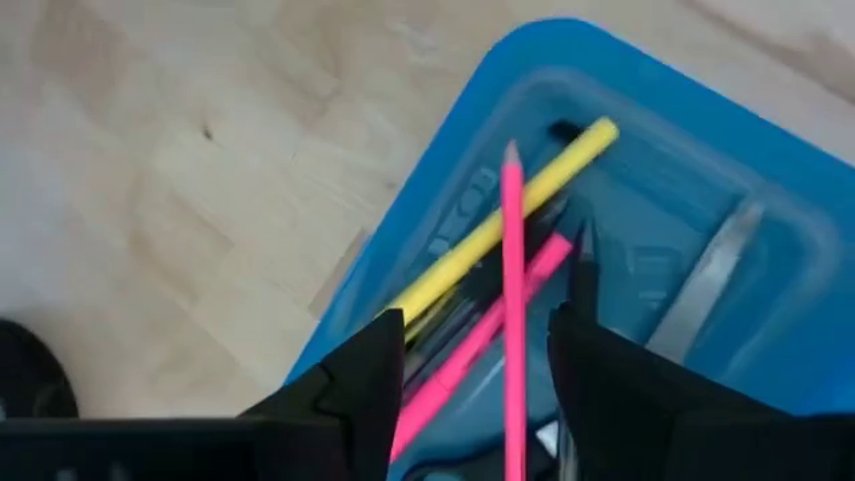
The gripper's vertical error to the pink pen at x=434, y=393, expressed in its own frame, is 5.6 centimetres down.
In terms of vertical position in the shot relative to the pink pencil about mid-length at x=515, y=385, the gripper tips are further up.
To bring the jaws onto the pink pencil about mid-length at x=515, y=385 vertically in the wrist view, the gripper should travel 4.0 centimetres down.
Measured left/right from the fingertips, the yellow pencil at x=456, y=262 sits 0.1 centimetres to the left.
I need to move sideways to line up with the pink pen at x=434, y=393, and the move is 0.9 centimetres to the left.
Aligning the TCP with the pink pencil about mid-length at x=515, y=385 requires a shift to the right.
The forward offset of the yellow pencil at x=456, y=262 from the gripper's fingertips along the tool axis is 5.3 centimetres.
